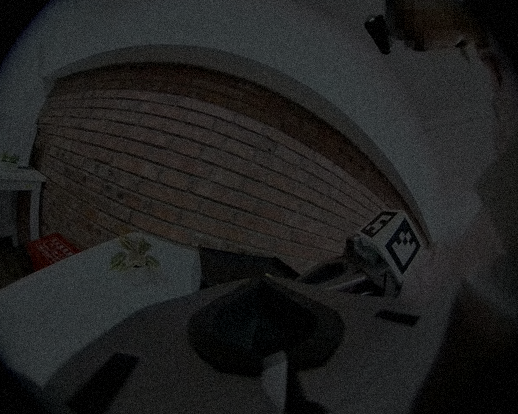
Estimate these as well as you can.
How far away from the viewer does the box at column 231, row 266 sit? The camera sees the box at column 231, row 266 at a depth of 10.5 in.
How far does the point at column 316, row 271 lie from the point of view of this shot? From the lens, the point at column 316, row 271 is about 7.8 in away.
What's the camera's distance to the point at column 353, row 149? From the viewpoint of this photo, the point at column 353, row 149 is 23.3 in away.
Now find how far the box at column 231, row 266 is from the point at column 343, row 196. Between the point at column 343, row 196 and the box at column 231, row 266, the distance is 23.6 in.
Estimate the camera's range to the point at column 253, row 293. The point at column 253, row 293 sits 3.4 in from the camera.
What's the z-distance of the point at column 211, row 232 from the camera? From the viewpoint of this photo, the point at column 211, row 232 is 17.0 in away.
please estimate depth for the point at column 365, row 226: Looking through the camera, the point at column 365, row 226 is about 6.8 in away.
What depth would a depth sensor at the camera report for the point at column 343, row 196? The scene depth at the point at column 343, row 196 is 22.7 in.
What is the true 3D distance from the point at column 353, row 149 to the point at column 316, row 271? Measured in 3D, the distance from the point at column 353, row 149 to the point at column 316, row 271 is 28.2 in.
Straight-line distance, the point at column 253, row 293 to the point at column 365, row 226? Straight-line distance, the point at column 253, row 293 to the point at column 365, row 226: 7.8 in.
